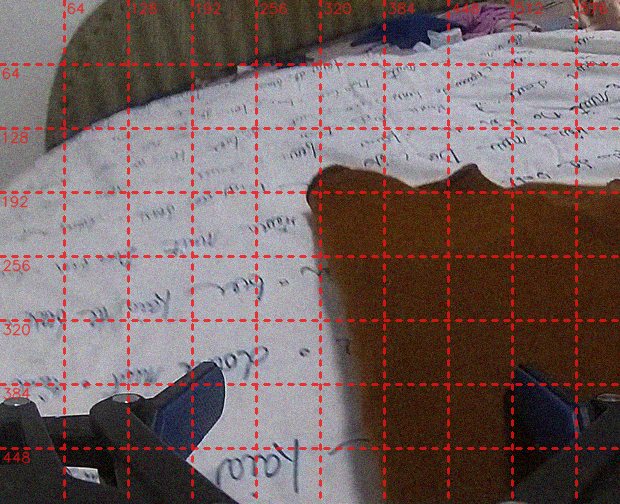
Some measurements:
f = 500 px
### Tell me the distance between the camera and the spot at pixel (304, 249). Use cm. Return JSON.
{"result_cm": 32.4}

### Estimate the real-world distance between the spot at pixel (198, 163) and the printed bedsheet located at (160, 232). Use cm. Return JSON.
{"result_cm": 13.8}

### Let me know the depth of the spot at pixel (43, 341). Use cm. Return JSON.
{"result_cm": 29.5}

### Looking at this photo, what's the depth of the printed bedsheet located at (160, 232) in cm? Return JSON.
{"result_cm": 38.6}

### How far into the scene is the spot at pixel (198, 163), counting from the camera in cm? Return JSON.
{"result_cm": 50.1}

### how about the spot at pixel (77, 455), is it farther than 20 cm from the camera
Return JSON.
{"result": false}

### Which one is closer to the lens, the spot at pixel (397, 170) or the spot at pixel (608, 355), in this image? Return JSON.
{"result": "spot at pixel (608, 355)"}

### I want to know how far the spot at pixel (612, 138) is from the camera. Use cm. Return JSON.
{"result_cm": 36.3}

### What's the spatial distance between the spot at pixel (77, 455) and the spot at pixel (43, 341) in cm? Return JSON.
{"result_cm": 24.5}

